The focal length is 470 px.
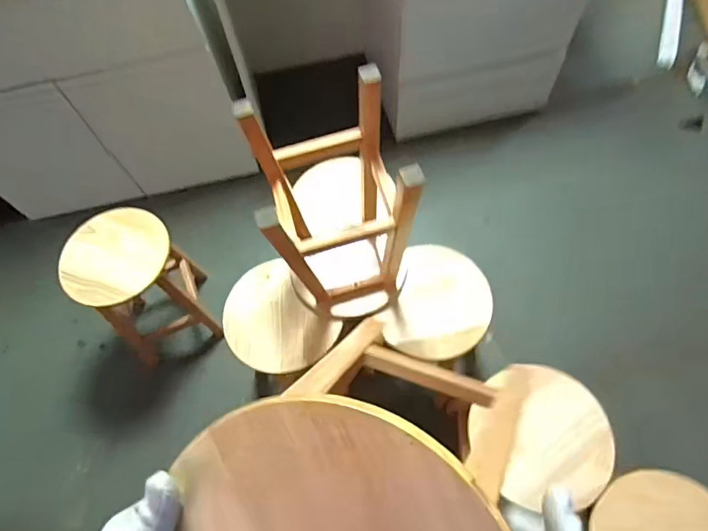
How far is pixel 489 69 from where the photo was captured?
1829 millimetres

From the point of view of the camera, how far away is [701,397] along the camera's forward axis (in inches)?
58.01

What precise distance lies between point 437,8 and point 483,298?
1.24 m

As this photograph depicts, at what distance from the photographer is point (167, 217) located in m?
1.91

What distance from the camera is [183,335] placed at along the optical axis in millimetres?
1482

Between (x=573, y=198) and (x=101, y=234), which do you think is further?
(x=573, y=198)

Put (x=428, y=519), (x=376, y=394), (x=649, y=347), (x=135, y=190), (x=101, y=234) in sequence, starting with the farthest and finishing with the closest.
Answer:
(x=135, y=190), (x=649, y=347), (x=376, y=394), (x=101, y=234), (x=428, y=519)

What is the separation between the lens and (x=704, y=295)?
1493 mm

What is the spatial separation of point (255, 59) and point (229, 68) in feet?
1.91

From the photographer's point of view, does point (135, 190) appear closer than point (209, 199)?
Yes

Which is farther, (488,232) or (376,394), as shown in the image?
(488,232)

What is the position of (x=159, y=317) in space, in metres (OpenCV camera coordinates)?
(-0.588, 0.156, 1.425)

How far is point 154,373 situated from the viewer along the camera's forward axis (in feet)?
4.91

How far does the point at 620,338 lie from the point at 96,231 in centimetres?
164.9

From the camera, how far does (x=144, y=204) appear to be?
71.67 inches

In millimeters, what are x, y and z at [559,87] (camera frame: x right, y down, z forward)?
(736, -641, 1706)

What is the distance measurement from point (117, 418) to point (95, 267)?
1.805 feet

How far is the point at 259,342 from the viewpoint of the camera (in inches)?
41.88

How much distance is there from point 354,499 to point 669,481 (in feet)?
2.79

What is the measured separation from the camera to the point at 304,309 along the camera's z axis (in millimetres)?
1085

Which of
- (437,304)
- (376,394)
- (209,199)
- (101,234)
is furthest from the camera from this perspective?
(209,199)

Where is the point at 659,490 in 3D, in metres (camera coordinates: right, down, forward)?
(0.568, 0.419, 0.884)

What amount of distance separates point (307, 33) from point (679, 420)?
1903mm
